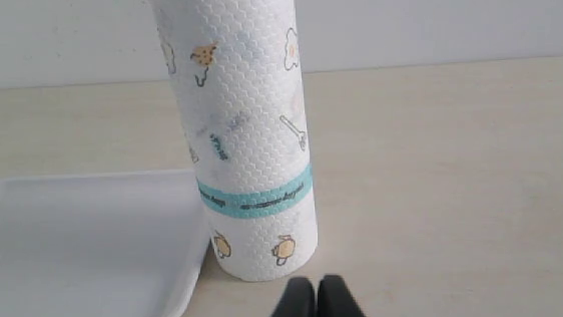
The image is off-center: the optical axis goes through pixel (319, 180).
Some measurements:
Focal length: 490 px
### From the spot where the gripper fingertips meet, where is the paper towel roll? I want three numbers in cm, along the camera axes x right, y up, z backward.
-4.8, 11.7, -13.9

